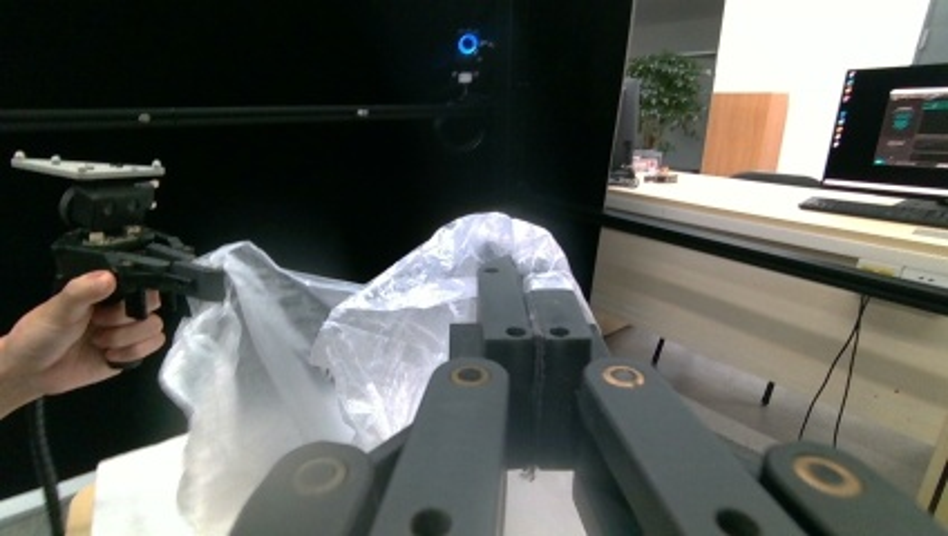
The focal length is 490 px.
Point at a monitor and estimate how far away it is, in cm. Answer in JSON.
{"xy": [890, 119], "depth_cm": 148.7}
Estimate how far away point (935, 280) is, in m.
1.07
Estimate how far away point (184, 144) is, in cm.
120.7
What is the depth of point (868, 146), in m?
1.54
